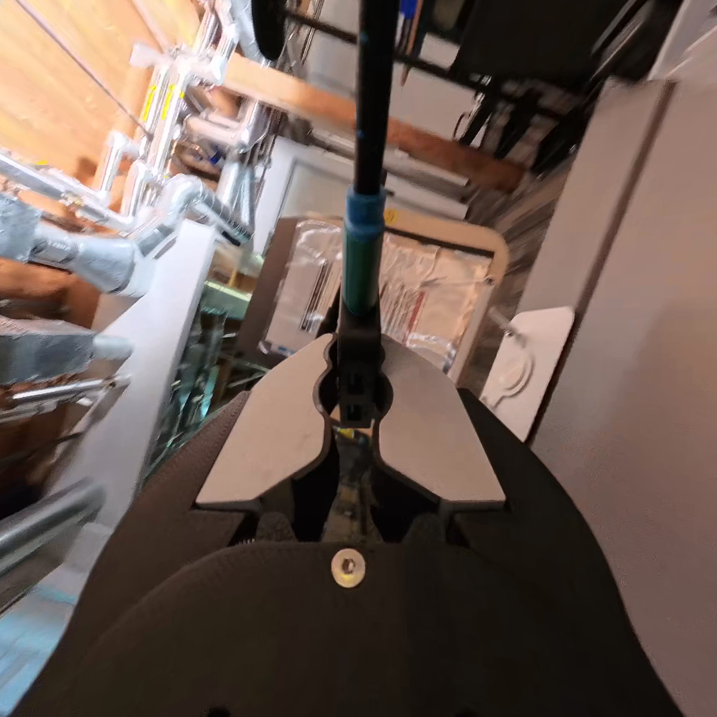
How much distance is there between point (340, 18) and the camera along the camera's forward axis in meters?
4.339

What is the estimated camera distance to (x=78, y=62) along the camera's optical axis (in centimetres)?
173.3

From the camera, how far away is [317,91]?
256.8cm

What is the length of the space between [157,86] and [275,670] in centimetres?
354.1

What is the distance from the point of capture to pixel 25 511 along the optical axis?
219.9cm

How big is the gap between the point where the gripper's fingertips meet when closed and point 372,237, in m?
0.073

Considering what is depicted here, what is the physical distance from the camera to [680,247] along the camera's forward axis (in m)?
0.312

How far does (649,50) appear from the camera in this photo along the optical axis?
431 mm

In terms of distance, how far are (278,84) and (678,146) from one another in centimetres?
320.1

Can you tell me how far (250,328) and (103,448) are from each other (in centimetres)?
310.1

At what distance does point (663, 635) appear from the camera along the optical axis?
8.78 inches

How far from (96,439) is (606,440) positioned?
3.605 metres

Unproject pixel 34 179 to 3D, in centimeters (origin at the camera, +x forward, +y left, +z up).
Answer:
(154.9, 167.0, 92.0)

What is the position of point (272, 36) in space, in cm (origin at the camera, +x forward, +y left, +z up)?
(155.8, 44.8, 167.1)

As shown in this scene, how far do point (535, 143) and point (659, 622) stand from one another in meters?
3.277

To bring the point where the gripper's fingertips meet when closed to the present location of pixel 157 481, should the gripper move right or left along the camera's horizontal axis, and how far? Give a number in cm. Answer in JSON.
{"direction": "left", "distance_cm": 4.5}

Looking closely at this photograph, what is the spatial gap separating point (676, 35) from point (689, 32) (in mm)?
11

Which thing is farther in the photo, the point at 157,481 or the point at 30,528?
the point at 30,528

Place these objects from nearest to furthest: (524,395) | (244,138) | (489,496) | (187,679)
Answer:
1. (187,679)
2. (489,496)
3. (524,395)
4. (244,138)

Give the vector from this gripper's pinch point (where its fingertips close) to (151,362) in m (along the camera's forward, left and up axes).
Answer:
(2.544, 1.846, -0.047)

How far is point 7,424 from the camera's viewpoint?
8.158 ft

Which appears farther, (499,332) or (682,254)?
(499,332)

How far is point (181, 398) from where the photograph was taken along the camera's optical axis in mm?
3603

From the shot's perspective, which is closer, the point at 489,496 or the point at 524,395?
the point at 489,496

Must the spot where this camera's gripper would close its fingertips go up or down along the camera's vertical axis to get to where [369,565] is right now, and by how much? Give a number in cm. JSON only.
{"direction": "down", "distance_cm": 4.4}

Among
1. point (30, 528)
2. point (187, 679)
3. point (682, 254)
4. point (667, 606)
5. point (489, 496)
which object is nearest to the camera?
point (187, 679)

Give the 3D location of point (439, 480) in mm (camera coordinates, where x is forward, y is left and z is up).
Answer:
(68, -18, -27)
